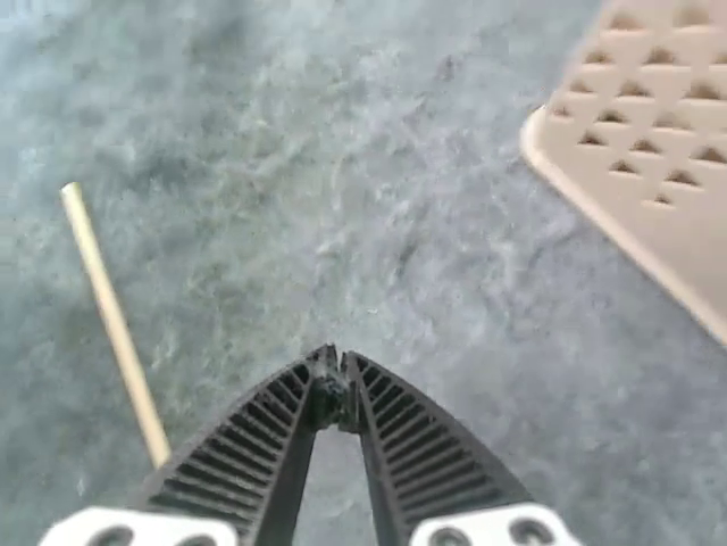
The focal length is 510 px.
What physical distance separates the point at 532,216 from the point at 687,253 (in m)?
0.058

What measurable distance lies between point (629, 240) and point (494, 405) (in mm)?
88

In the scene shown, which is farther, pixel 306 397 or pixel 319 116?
pixel 319 116

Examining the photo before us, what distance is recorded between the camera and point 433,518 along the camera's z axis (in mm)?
80

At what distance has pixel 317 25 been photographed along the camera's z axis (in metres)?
0.241

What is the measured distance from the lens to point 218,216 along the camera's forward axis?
21.5cm

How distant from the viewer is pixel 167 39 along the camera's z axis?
0.238 metres

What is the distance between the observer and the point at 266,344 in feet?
0.664

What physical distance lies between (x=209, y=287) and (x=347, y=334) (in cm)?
5.9

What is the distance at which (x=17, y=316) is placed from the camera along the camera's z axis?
20.3 centimetres

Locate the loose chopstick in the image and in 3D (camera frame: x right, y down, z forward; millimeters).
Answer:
(115, 324), at (-95, 21, 202)

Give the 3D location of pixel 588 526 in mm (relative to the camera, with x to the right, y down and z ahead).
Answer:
(84, 93, 189)

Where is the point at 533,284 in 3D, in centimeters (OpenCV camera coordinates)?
(7.1, 0.6, 21.1)

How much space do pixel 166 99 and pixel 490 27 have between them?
15.2 cm

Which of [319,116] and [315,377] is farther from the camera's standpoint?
[319,116]

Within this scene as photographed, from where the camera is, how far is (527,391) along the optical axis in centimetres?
20.0

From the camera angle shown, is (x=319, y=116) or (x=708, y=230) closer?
(x=708, y=230)

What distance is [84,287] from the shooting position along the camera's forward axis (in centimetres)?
20.7
